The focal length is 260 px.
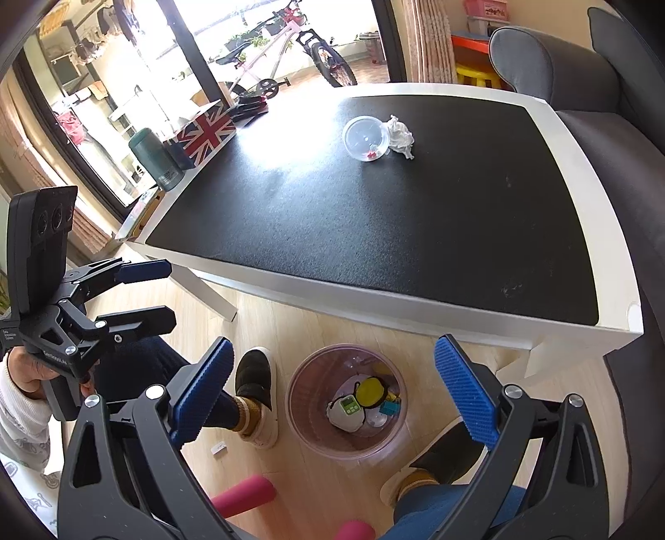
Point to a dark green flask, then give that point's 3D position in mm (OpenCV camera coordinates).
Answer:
(155, 160), at (-378, -234, 415)

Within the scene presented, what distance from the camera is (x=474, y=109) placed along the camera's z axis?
0.34 meters

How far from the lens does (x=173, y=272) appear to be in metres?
0.55

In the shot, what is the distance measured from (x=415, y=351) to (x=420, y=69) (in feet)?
4.49

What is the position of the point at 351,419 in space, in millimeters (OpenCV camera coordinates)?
(45, 343, 513)

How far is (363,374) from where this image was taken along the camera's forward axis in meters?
0.58

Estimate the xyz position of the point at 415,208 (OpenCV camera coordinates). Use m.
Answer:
(0.085, -0.062, 0.247)

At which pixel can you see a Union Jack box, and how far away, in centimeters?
[206,133], 48.3 centimeters

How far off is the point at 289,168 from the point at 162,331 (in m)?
0.30

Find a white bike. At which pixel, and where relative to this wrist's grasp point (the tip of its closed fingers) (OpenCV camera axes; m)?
(279,52), offset (-0.353, -1.471, 1.085)

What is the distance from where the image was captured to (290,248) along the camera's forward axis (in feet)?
0.86

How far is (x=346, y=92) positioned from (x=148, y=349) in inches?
25.21

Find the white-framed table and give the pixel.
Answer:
(582, 175)

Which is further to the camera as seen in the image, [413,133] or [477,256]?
[413,133]

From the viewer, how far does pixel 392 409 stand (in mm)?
492

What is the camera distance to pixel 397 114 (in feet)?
1.23

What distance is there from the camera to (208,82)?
1.00m

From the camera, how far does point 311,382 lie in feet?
1.56

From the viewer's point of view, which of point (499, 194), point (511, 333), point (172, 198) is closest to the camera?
point (511, 333)

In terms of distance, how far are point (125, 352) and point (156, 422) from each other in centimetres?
25.8

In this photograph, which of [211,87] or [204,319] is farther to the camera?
[211,87]
